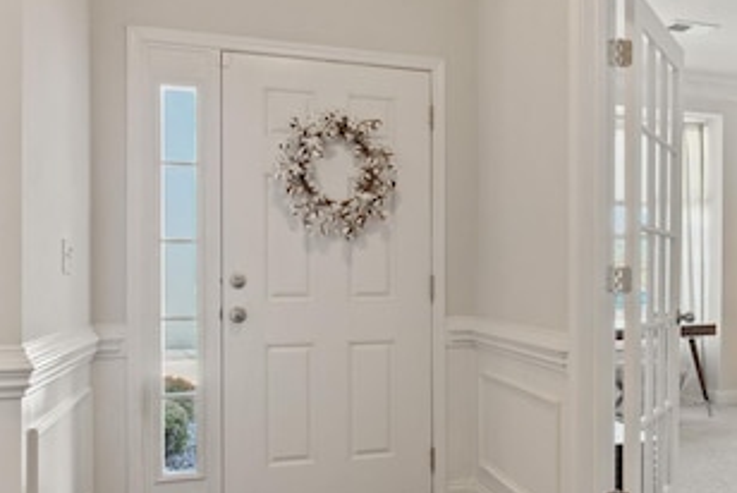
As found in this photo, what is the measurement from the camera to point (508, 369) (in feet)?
10.2

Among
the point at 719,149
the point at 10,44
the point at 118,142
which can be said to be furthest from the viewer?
the point at 719,149

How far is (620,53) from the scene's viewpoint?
7.96ft

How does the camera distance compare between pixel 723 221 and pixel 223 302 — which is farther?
pixel 723 221

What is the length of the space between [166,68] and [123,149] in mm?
398

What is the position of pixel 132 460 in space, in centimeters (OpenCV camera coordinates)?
(-97, 92, 335)

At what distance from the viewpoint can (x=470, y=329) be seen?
3.54 metres

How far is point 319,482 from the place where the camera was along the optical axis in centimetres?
346

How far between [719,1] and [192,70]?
10.5 feet

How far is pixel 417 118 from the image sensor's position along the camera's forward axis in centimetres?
360

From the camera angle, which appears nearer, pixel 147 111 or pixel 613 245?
pixel 613 245

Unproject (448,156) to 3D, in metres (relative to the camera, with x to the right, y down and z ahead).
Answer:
(0.41, -0.43, 3.61)

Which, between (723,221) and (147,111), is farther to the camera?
(723,221)

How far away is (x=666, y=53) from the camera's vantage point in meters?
2.82

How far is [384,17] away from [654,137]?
1521 millimetres

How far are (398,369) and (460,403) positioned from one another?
0.35 meters

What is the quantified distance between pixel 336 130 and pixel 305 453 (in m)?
1.49

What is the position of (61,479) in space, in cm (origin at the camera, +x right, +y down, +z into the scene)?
(-103, 81, 276)

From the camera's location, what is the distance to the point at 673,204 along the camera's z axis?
2.86 metres

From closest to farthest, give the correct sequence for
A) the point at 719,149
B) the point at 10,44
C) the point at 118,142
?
the point at 10,44 < the point at 118,142 < the point at 719,149

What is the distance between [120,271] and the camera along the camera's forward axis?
3373 mm

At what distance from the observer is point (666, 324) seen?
274cm

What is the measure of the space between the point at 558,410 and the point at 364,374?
46.1 inches
